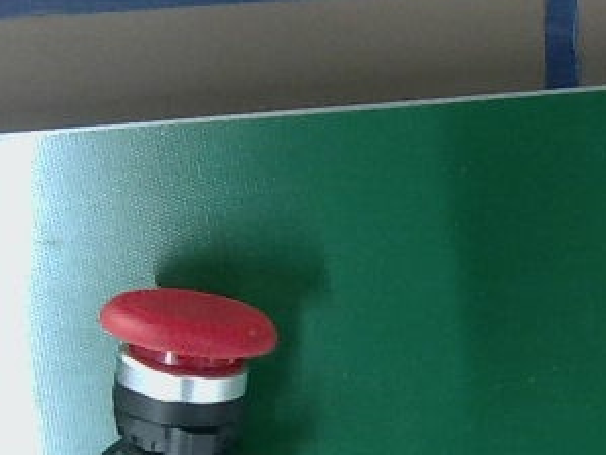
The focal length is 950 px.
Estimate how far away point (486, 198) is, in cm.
22.3
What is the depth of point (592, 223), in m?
0.224
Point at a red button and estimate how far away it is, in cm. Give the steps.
Location: (192, 331)
Endpoints: (105, 330), (274, 330)
Size in pixels = 274 - 105 = 169 px
Real size ≈ 3.7 cm
Distance from the camera = focal length · real size / size in pixels = 950 · 3.7 / 169 = 20.8 cm
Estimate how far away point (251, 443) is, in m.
0.234
